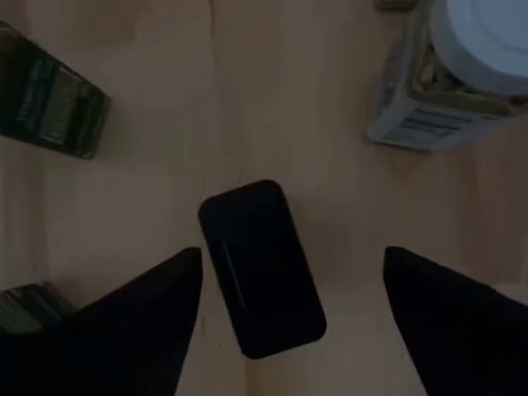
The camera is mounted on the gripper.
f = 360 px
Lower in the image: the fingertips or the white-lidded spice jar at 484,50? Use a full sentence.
In the image, the fingertips appear lower than the white-lidded spice jar at 484,50.

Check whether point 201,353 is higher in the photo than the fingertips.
No.

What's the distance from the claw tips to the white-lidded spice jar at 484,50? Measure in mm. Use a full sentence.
The straight-line distance between the gripper tips and the white-lidded spice jar at 484,50 is 79 mm.

